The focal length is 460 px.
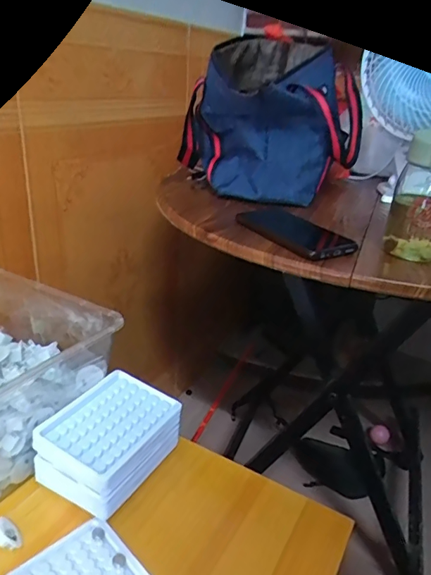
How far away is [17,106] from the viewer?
0.660 metres

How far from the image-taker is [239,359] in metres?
1.502

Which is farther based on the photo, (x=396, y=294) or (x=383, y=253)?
(x=383, y=253)

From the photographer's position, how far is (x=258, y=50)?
736 millimetres

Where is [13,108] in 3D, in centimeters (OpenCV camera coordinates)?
(-28.9, -25.5, 65.6)

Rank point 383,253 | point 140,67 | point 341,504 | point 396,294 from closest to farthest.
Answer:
point 396,294
point 383,253
point 140,67
point 341,504

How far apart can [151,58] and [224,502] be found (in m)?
0.771

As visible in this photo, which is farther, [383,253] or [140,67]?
[140,67]

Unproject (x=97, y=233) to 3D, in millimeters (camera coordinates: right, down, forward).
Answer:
(-226, -103, 881)

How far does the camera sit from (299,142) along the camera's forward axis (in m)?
0.641

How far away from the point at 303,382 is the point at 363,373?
7.83 inches

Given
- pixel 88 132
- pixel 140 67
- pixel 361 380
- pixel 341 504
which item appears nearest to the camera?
pixel 88 132

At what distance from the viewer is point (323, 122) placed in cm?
63.4

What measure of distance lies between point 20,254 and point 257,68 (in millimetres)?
490

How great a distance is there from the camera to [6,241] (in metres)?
0.701

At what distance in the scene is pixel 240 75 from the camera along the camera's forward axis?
76.5cm

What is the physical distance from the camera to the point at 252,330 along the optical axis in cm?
146.9

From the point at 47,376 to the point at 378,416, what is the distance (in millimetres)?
1174

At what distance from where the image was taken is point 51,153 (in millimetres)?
728

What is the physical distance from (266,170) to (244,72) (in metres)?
0.216

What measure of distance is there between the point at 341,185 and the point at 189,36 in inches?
16.54

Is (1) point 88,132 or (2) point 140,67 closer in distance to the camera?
(1) point 88,132

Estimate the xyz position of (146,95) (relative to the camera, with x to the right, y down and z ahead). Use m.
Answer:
(-0.135, -0.378, 0.904)
